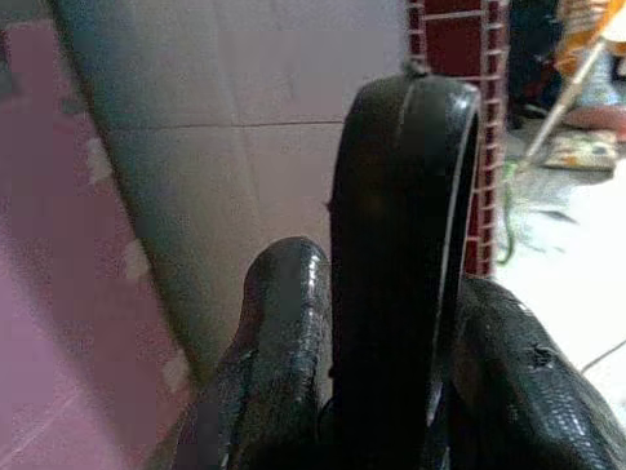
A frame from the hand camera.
### Which is nearer in depth, point column 87, row 420 or point column 152, row 309?
point column 87, row 420

### Are the camera and point column 333, row 333 separated by more than 30 millimetres?
yes

### Along the viewing direction, how far away is point column 288, row 174?
~578 millimetres

### Tell me the distance between the camera and point column 1, row 371.
~406 millimetres

